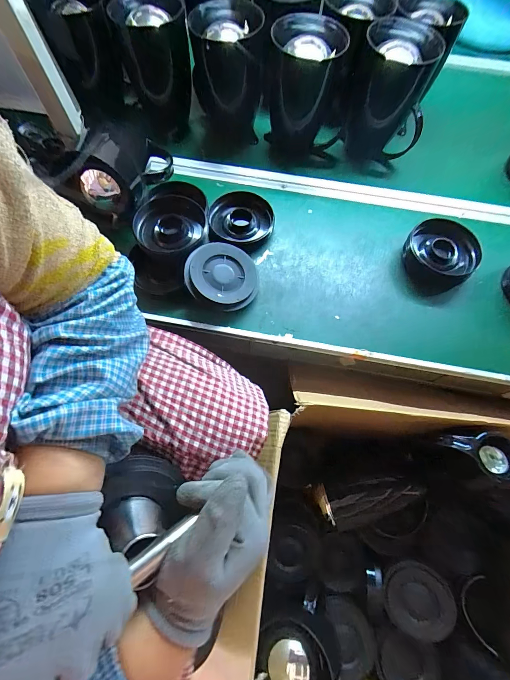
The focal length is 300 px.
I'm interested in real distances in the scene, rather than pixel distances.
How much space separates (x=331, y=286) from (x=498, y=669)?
2.339 ft

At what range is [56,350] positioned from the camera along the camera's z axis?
0.22 metres

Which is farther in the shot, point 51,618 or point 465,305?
point 465,305

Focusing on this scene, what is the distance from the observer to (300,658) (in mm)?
463

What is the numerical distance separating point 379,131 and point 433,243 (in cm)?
27.4

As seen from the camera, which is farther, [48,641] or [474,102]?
[474,102]

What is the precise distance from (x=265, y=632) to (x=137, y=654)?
1.276ft

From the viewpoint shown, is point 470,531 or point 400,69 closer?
point 400,69

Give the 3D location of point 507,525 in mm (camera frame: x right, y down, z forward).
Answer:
(480, 352, 565)

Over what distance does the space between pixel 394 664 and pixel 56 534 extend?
734 millimetres

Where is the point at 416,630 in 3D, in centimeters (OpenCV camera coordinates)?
(30.0, 54.0, 55.3)

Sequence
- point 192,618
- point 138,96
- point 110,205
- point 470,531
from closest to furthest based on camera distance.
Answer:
point 192,618, point 110,205, point 470,531, point 138,96

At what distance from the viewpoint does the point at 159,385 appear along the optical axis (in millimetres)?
350

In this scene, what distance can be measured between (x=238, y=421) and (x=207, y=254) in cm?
28.1

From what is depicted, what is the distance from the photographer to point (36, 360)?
0.21 meters

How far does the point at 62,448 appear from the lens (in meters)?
0.21

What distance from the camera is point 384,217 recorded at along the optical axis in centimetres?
60.3

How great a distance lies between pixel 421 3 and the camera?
0.60m

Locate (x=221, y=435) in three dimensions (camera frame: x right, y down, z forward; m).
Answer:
(-0.038, 0.110, 0.342)

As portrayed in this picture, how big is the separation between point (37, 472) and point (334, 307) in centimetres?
44.7

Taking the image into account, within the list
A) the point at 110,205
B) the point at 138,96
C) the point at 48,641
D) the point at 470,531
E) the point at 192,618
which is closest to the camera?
the point at 48,641

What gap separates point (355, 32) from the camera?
51.9 cm

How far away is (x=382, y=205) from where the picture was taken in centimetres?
61.4
